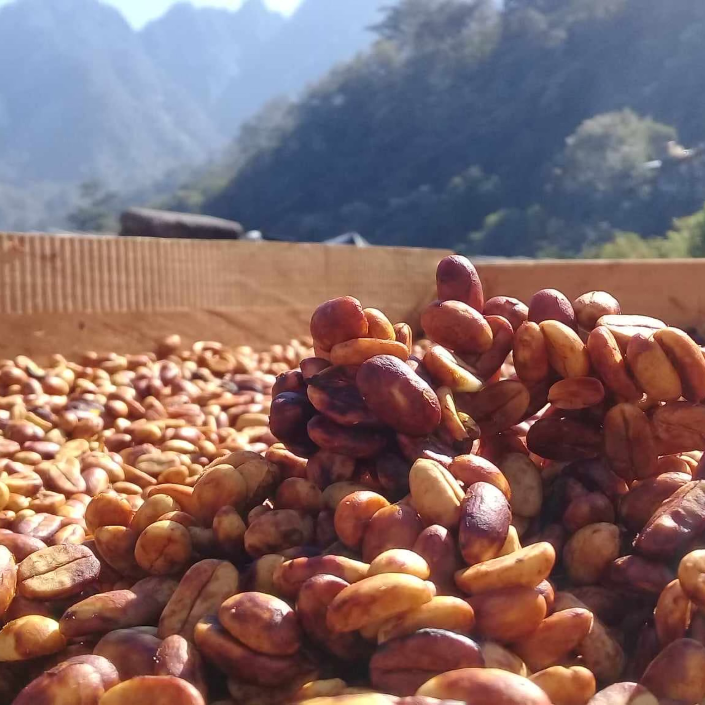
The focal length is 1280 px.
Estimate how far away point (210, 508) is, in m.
0.149
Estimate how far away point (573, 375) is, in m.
0.149
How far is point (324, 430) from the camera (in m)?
0.148
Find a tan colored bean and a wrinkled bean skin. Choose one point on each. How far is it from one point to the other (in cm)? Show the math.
Tan colored bean: pixel (198, 596), depth ~ 14.3 cm
Wrinkled bean skin: pixel (244, 656), depth ~ 13.9 cm
Gap across the image ~ 0.8 cm
Depth gap = 14.3 - 13.9 = 0.4 cm
Total distance = sqrt(gap across the image**2 + depth gap**2) = sqrt(0.8**2 + 0.4**2) = 0.9 cm
